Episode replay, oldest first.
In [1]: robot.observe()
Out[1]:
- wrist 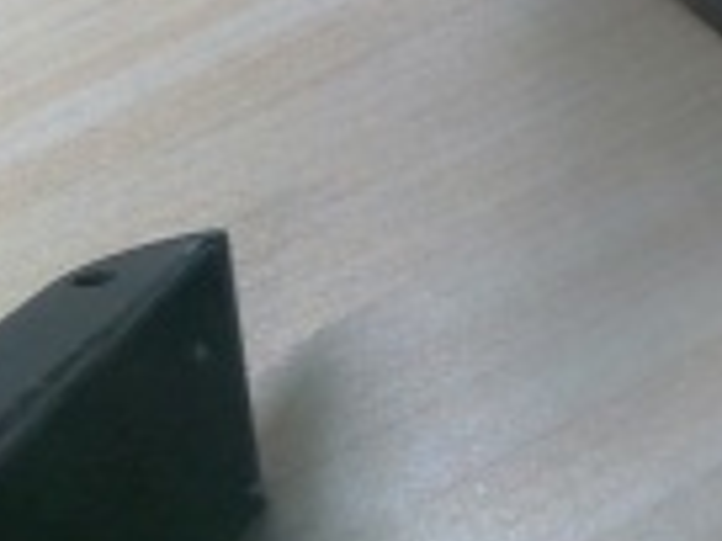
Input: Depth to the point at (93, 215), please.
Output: 0.123 m
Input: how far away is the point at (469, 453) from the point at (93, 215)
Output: 0.045 m
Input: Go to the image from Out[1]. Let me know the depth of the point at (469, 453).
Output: 0.105 m
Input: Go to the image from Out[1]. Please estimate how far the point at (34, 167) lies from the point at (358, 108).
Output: 0.033 m
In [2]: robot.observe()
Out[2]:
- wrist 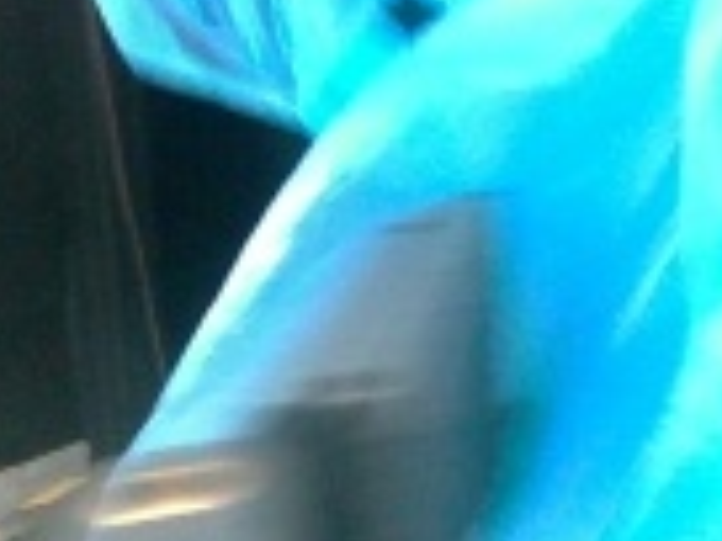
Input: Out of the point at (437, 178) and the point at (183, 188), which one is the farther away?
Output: the point at (183, 188)
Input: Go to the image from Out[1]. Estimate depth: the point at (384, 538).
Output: 0.104 m
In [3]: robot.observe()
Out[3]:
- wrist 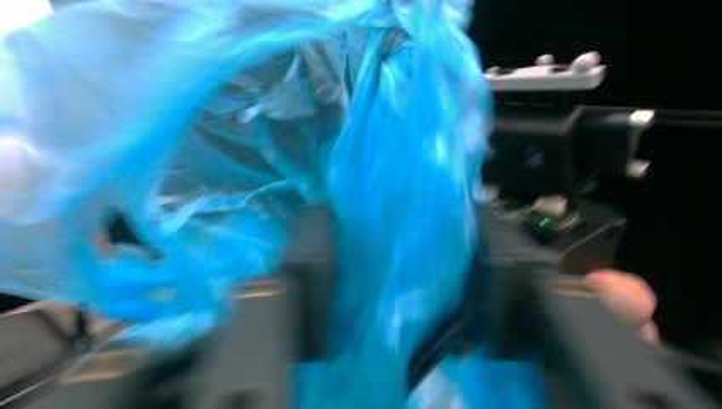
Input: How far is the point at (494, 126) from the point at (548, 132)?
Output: 0.019 m
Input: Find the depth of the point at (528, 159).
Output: 0.134 m
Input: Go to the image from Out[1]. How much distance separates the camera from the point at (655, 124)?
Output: 0.112 m
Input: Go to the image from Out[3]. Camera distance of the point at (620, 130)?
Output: 0.120 m
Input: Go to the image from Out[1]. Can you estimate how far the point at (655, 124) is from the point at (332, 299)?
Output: 0.036 m
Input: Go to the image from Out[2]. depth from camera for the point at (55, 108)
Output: 1.685 m
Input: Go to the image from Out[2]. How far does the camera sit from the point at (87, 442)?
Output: 1.919 m
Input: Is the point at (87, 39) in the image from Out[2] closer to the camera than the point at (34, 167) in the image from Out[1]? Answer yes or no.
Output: no
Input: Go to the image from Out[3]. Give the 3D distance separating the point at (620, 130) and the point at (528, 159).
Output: 0.029 m
